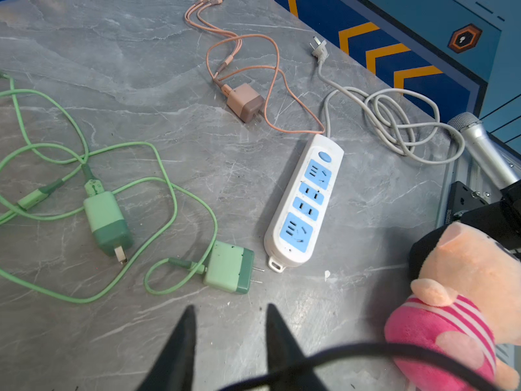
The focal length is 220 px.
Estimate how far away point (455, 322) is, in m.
0.20
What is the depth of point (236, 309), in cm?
22.8
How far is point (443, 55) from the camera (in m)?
0.47
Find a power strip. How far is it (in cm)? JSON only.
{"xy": [292, 234], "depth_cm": 24.8}
